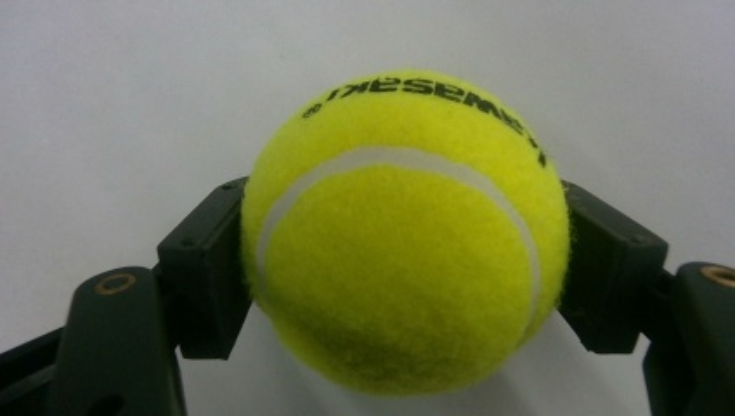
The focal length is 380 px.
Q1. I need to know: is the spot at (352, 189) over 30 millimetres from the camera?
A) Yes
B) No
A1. A

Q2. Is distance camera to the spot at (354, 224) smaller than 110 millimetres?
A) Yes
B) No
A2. A

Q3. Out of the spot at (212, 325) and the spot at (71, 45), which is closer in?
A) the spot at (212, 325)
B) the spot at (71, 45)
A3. A

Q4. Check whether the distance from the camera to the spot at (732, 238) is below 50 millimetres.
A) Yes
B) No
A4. B

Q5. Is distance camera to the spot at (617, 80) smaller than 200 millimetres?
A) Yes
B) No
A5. A

